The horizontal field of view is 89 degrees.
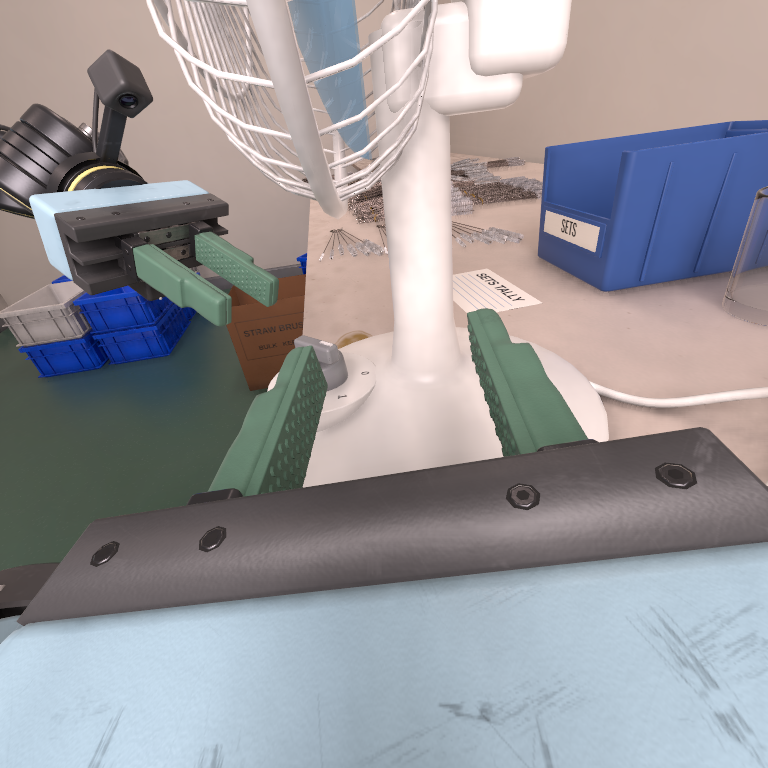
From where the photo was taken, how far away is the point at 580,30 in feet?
3.587

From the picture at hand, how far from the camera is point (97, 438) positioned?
4.970 ft

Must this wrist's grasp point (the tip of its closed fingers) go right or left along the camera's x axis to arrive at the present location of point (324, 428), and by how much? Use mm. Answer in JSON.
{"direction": "left", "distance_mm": 37}

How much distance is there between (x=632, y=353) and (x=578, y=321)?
6.4cm

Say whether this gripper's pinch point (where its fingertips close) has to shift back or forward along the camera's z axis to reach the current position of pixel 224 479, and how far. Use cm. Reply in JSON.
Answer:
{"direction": "back", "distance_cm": 5.6}

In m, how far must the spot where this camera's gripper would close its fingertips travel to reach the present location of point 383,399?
0.075

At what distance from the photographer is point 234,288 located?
1709 mm

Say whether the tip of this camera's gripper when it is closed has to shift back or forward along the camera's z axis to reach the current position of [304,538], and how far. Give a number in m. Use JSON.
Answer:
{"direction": "back", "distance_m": 0.091}

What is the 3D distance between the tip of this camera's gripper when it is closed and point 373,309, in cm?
28.2

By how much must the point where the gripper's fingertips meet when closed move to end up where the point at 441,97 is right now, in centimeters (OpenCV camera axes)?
(2.0, -10.2, 0.5)

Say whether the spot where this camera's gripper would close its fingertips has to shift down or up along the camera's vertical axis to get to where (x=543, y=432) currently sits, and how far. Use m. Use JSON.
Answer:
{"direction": "down", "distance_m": 0.023}

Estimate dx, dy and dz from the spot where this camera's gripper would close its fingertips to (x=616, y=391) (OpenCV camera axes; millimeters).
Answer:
(146, 18, 99)

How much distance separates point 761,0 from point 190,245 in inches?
40.29

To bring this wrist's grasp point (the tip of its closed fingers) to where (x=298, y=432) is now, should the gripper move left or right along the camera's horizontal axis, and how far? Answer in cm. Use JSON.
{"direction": "left", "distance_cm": 3.0}

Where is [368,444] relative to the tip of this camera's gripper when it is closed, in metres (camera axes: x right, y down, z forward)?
(-0.012, 0.045, 0.054)

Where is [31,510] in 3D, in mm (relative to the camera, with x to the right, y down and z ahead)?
(-1111, 399, 1231)

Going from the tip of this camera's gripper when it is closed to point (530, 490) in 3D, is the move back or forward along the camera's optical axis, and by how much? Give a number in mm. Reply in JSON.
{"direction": "back", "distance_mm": 94}

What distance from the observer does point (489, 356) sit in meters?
0.114

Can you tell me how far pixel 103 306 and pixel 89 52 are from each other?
1511 millimetres

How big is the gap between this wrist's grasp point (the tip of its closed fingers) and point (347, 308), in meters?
0.296
